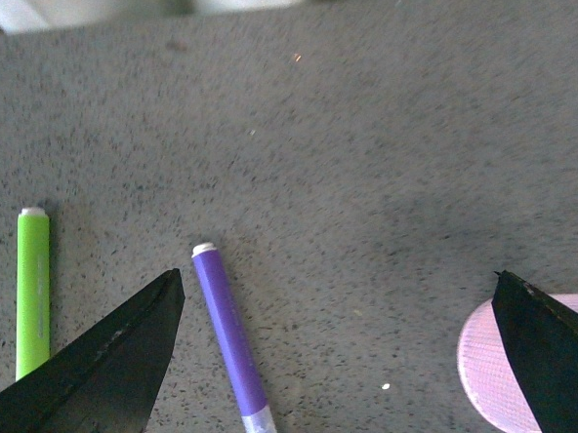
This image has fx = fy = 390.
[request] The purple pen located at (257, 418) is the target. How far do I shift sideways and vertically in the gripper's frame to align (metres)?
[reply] Left 0.031 metres / down 0.132 metres
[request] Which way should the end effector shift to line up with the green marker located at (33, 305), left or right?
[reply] Left
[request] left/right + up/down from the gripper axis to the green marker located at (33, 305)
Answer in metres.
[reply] Left 0.155 metres / down 0.086 metres
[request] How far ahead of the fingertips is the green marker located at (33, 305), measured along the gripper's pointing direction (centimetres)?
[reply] 7.9 centimetres
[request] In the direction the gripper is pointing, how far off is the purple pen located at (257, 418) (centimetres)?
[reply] 4.4 centimetres
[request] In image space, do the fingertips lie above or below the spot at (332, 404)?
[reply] Above
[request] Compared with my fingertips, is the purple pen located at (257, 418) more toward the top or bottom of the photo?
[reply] Bottom
